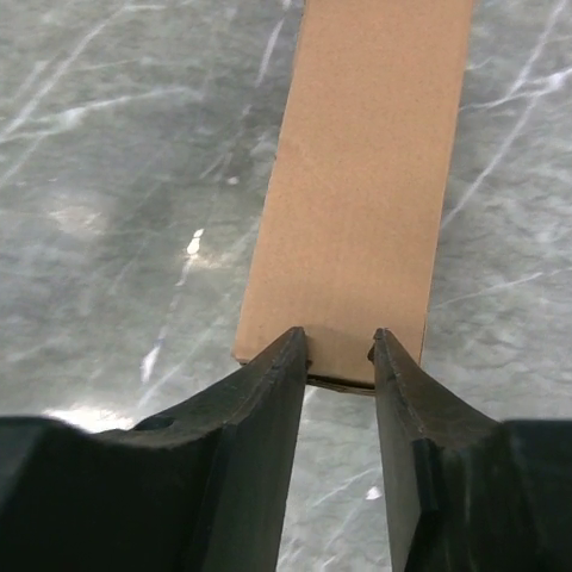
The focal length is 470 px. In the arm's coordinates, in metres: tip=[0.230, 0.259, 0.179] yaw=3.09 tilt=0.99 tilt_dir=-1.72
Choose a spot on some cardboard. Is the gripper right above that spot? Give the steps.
Cardboard: at (342, 262)
Where the gripper would land: (335, 341)
Gap right in the picture ≈ 0.003 m
Gap up in the picture ≈ 0.026 m
Picture right, in the arm's axes = (cos(yaw), sin(yaw)) = (cos(3.09), sin(3.09)) = (-0.999, 0.052)
Picture up, in the arm's axes = (-sin(yaw), cos(yaw)) = (-0.052, -0.999)
Move = gap right × picture right + gap up × picture up = 0.003 × (-0.999, 0.052) + 0.026 × (-0.052, -0.999) = (-0.004, -0.026) m
Goal = tip + move = (0.230, 0.259) + (-0.004, -0.026) = (0.226, 0.233) m
Distance to move = √((-0.004)² + (-0.026)²) = 0.026 m
Lined up (within 0.02 m)? 0.026 ≥ 0.02, so no
